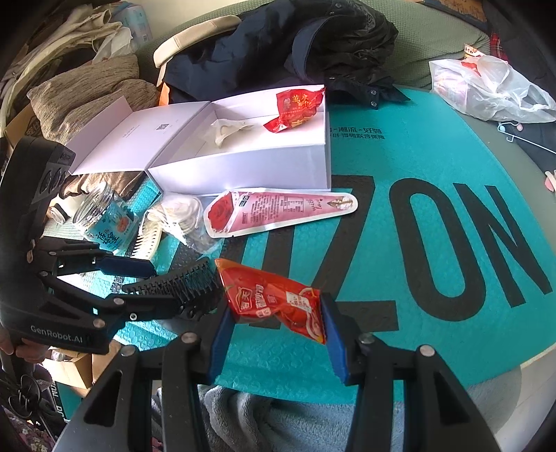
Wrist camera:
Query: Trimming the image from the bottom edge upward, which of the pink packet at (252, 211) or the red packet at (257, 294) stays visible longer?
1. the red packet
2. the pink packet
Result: 2.
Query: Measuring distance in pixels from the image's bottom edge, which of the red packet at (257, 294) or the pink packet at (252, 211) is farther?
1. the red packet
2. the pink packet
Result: 2.
